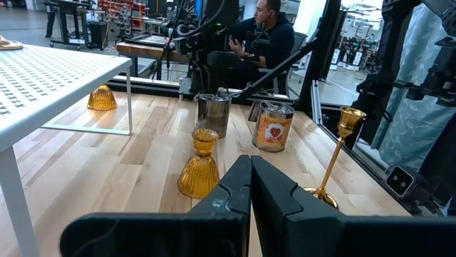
Splitting the image down the middle, would the left piece hold less or more of the gold candle stick holder @ (x=352, y=115) than the right piece?
less

Which side edge, left or right, would the gold candle stick holder @ (x=352, y=115) leave the frame through if it took the shortest horizontal path out?
right

